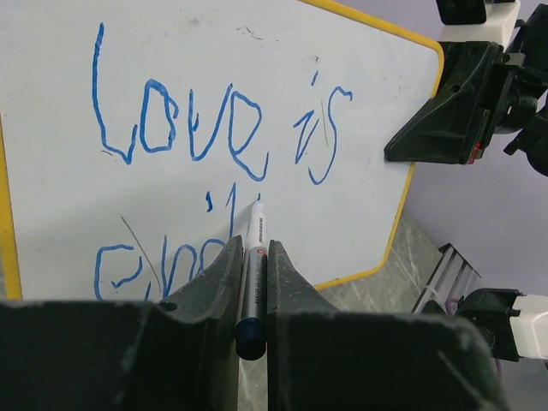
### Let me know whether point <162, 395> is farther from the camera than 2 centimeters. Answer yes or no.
Yes.

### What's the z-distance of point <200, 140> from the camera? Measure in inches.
I'd estimate 7.3 inches.

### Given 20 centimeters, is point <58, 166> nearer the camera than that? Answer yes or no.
Yes.

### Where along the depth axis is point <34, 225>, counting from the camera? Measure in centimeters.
It's roughly 15.4 centimeters from the lens.

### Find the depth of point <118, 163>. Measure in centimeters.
It's about 16.6 centimeters away.

